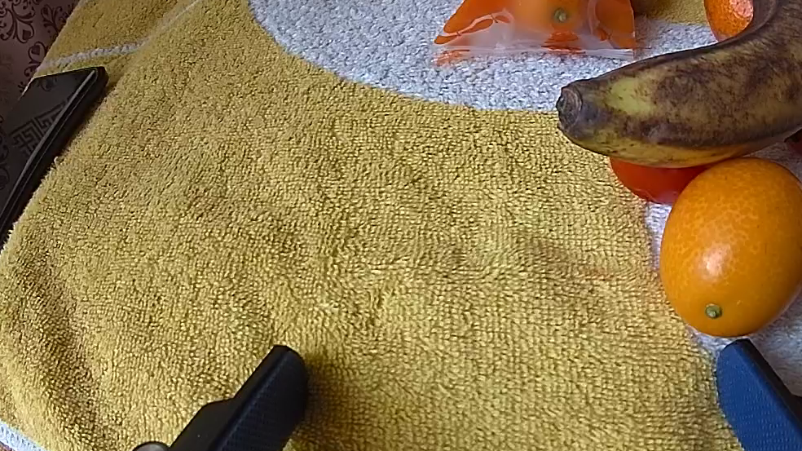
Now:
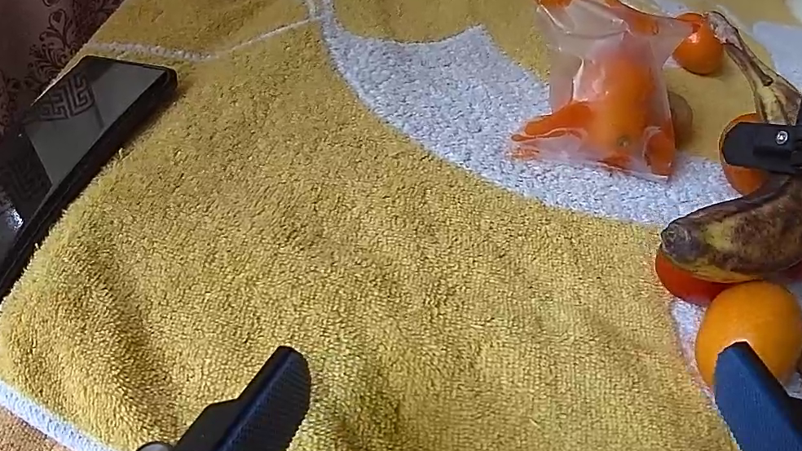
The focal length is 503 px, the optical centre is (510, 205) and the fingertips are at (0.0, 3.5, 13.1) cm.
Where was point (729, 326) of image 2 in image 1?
[698, 227]
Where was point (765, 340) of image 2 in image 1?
[752, 242]
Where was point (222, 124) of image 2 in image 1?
[143, 105]
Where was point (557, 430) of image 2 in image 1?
[475, 396]
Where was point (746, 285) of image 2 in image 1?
[718, 167]
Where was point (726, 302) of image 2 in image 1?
[693, 194]
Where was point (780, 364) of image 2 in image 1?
[784, 273]
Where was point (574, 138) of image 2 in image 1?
[503, 25]
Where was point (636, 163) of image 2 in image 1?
[586, 40]
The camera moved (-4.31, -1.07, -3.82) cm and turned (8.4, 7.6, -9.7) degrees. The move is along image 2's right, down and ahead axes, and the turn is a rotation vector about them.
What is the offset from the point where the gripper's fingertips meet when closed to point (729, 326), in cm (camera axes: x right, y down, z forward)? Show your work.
Match in image 1: (698, 227)
Lens distortion: too large to triangulate
Depth ≈ 14.0 cm
Right of the camera ≈ 6.7 cm
Down from the camera ≈ 3.7 cm
From the fingertips = (right, down, depth) - fingertips = (6.7, 3.7, 14.0) - (0.0, 3.5, 13.1) = (6.7, 0.2, 0.9) cm
If I closed now, would that point be between the fingertips? no
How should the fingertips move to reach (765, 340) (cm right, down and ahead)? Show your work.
Match in image 1: (752, 242)
Lens distortion: too large to triangulate
Depth ≈ 13.6 cm
Right of the camera ≈ 7.8 cm
Down from the camera ≈ 4.1 cm
From the fingertips = (right, down, depth) - fingertips = (7.8, 4.1, 13.6) - (0.0, 3.5, 13.1) = (7.8, 0.6, 0.5) cm
If I closed now, would that point be between the fingertips? no
